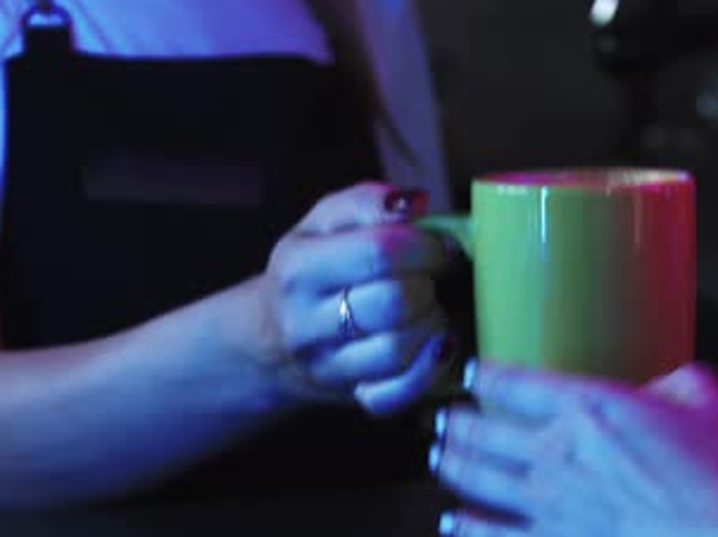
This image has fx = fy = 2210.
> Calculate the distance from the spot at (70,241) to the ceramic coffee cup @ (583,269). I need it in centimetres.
About 45.4 centimetres.
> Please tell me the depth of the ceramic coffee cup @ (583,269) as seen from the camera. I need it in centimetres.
82.5 centimetres.
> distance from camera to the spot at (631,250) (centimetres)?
82.5 centimetres or so.
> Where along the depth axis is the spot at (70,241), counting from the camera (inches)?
I'd estimate 47.0 inches.
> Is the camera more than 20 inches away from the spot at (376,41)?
Yep.
